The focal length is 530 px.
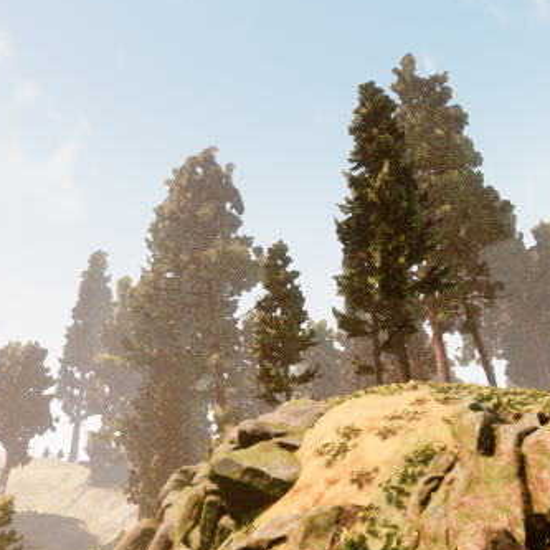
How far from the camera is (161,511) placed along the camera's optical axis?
3738 centimetres

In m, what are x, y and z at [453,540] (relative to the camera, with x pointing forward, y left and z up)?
(11.03, -3.72, -5.50)

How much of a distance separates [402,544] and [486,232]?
41.9 meters

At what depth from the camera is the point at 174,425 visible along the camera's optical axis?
233ft

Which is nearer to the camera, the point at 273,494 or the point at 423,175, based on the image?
the point at 273,494

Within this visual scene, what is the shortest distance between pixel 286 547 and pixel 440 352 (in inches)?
1413

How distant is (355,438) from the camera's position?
1591cm

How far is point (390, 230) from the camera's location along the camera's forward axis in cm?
2269

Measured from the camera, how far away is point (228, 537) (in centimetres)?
1690

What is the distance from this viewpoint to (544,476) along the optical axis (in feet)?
34.9

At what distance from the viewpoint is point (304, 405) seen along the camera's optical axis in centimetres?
2039

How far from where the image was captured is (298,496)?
1521 centimetres

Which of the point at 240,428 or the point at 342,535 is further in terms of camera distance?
the point at 240,428

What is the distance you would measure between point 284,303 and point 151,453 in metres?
37.6

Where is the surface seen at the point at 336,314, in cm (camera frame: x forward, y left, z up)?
(3257, -384, -239)

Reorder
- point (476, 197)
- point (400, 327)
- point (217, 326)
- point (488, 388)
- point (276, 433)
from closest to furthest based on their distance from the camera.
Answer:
point (488, 388) → point (276, 433) → point (400, 327) → point (476, 197) → point (217, 326)

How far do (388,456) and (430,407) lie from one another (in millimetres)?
2349

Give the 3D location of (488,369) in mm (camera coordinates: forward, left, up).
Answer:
(44019, -18013, -7861)

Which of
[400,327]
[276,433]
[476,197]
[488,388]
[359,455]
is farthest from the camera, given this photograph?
[476,197]

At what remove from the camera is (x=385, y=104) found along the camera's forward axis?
27.0 m

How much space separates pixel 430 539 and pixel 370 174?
1984cm

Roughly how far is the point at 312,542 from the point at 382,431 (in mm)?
3820

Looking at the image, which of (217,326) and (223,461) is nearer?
(223,461)
